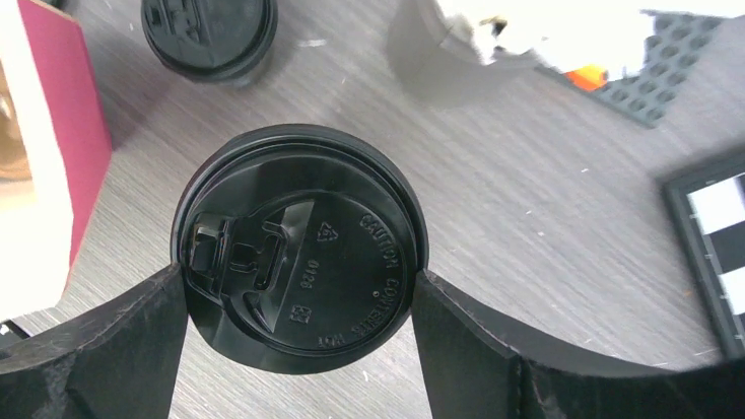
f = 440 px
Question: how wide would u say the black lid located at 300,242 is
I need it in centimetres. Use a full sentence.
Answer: Width-wise, the black lid located at 300,242 comes in at 7.9 cm.

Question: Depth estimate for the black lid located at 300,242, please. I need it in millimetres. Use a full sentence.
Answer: In this image, the depth of the black lid located at 300,242 is roughly 140 mm.

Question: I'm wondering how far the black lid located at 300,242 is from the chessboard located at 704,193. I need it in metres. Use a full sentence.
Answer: The actual distance between the chessboard located at 704,193 and the black lid located at 300,242 is close to 0.382 m.

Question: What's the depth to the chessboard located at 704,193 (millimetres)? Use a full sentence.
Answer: The chessboard located at 704,193 is at a depth of 347 mm.

